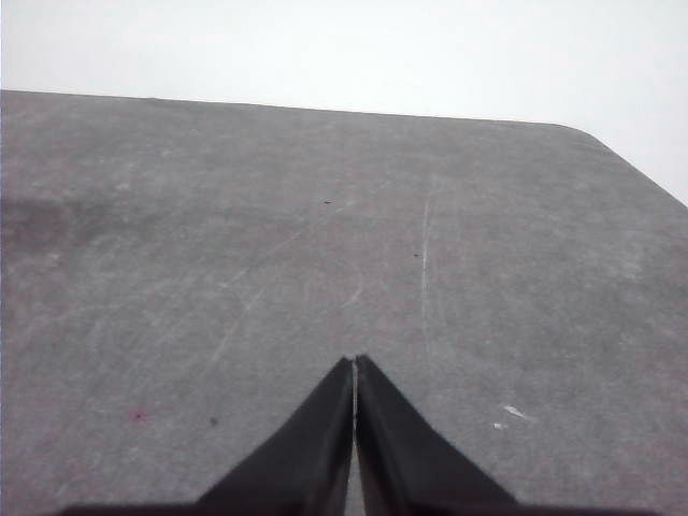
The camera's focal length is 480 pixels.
Let me know the depth of pixel x=541, y=298.
Answer: 13.9 in
Check whether pixel x=428, y=61 lies at a greater depth than pixel x=366, y=211. (yes/no)
Answer: yes
How far does pixel x=142, y=60 lie from the point of view of this shot?
Answer: 25.9 in
Pick the farther one: pixel x=427, y=99 or pixel x=14, y=391.
Answer: pixel x=427, y=99
